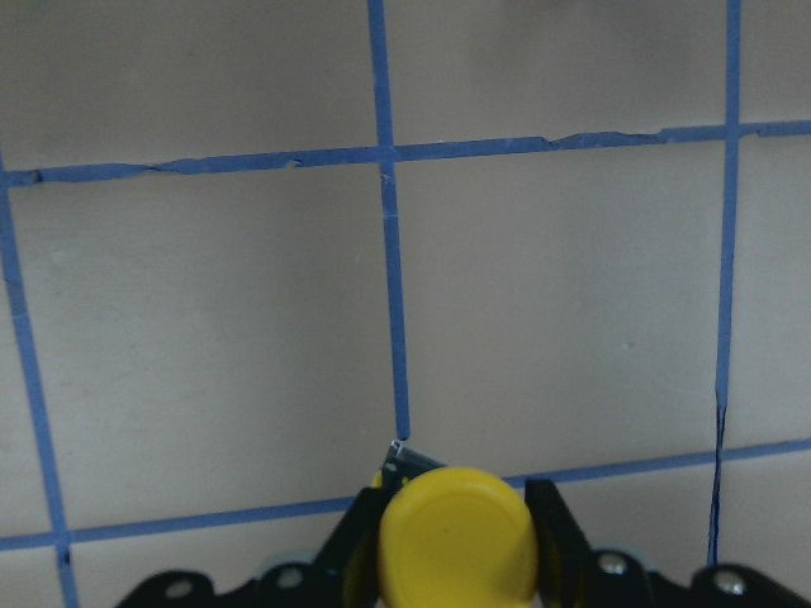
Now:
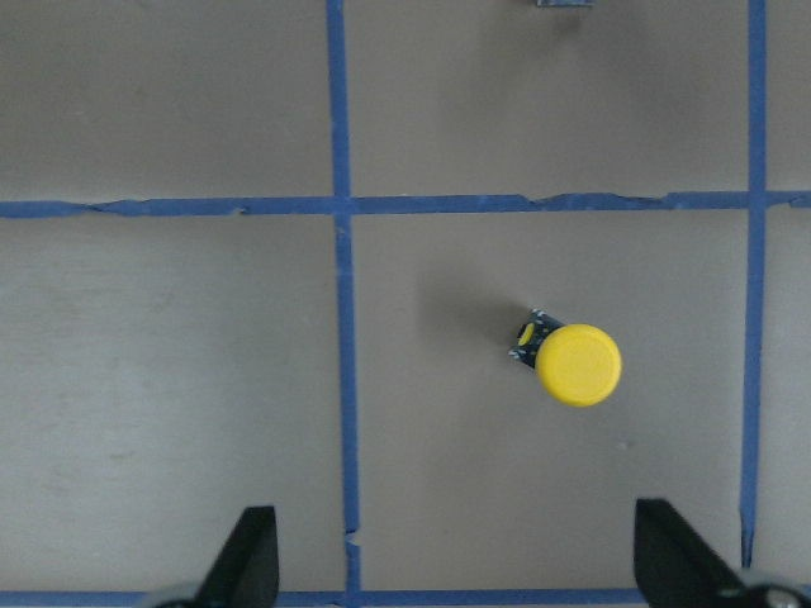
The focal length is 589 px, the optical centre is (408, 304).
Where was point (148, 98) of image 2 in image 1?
[195, 58]
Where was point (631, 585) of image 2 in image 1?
[632, 459]
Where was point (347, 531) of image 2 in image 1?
[400, 439]
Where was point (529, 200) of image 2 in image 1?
[548, 141]
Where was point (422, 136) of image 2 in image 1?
[454, 86]
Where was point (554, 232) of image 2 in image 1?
[569, 168]
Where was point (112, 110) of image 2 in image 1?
[159, 71]
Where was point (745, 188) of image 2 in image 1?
[723, 122]
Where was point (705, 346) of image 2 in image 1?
[690, 258]
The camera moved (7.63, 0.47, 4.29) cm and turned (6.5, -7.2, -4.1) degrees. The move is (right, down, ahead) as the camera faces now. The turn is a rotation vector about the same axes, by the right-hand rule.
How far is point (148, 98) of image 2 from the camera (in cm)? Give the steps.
Same point in image 1: (195, 58)
Lens distortion: small
Without the rotation = (195, 58) rotated by (-6.5, 7.2, 4.1) degrees = (296, 129)
Parallax in x = 296 − 148 = 148 px
Pixels from centre = 296 − 408 = -112 px
Depth = (focal length × move right − pixels from centre × move ahead) / parallax = (589 × 7.63 − (-112) × 4.29) / 148 = (4494.07 − (-480.48)) / 148 = 4974.55 / 148 = 33.6 cm
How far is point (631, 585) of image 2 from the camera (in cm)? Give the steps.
Same point in image 1: (632, 459)
Lens distortion: small
Without the rotation = (632, 459) rotated by (-6.5, 7.2, 4.1) degrees = (717, 565)
Parallax in x = 717 − 631 = 86 px
Pixels from centre = 717 − 408 = 309 px
Depth = (focal length × move right − pixels from centre × move ahead) / parallax = (589 × 7.63 − 309 × 4.29) / 86 = (4494.07 − 1325.61) / 86 = 3168.46 / 86 = 36.8 cm
